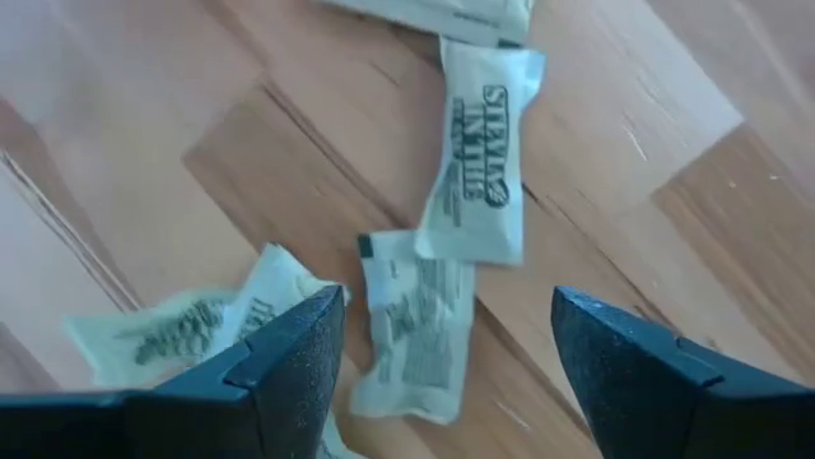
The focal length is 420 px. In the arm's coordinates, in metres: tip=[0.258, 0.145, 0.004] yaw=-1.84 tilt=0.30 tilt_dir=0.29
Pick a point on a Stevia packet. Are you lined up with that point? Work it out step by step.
Stevia packet: at (415, 324)
Going straight down, the gripper lands at: (456, 289)
Gap right in the picture ≈ -0.012 m
Gap up in the picture ≈ -0.012 m
Picture right, in the arm's axes = (cos(yaw), sin(yaw)) = (cos(-1.84), sin(-1.84)) = (-0.266, -0.964)
Picture up, in the arm's axes = (-sin(yaw), cos(yaw)) = (0.964, -0.266)
Move = gap right · picture right + gap up · picture up = -0.012 · (-0.266, -0.964) + (-0.012) · (0.964, -0.266) = (-0.008, 0.015) m
Goal = tip + move = (0.258, 0.145) + (-0.008, 0.015) = (0.250, 0.160) m
Distance to move = √((-0.008)² + 0.015²) = 0.017 m
Lined up (within 0.02 m)? 0.017 < 0.02, so yes
